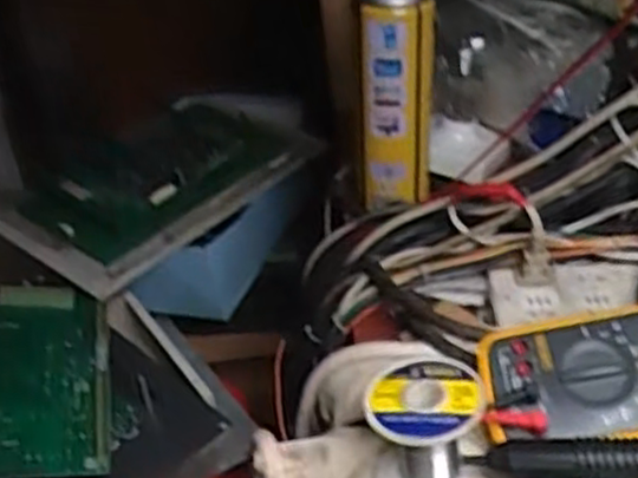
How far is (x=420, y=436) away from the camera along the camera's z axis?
1.478 ft

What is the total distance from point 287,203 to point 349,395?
0.411m

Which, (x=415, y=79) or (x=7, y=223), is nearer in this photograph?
(x=415, y=79)

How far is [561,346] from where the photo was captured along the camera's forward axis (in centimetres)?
51.4

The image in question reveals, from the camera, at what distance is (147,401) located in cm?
74.8

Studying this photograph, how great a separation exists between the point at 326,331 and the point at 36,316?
0.268 metres

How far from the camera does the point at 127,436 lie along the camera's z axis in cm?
72.6

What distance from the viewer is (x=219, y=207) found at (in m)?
0.895

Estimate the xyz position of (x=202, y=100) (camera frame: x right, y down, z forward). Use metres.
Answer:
(-0.138, -0.166, 1.057)

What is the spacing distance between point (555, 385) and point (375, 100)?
0.926 feet

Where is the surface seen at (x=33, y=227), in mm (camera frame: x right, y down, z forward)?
(-290, -13, 927)

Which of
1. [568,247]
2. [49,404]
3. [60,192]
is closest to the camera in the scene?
[568,247]

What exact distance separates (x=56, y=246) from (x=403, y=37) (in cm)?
42.4

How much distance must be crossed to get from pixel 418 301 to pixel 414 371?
157mm

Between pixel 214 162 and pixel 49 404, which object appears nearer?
pixel 49 404

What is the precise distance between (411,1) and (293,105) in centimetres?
46.6

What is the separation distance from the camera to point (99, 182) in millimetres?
948

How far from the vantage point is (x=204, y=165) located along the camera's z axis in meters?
0.944

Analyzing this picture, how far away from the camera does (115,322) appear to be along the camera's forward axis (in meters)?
0.856

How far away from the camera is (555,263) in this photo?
637mm

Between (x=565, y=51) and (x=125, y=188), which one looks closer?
(x=565, y=51)

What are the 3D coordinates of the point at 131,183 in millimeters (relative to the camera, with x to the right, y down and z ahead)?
(-193, -58, 927)

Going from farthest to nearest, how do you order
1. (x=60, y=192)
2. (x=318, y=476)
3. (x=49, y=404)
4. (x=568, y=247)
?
1. (x=60, y=192)
2. (x=49, y=404)
3. (x=568, y=247)
4. (x=318, y=476)
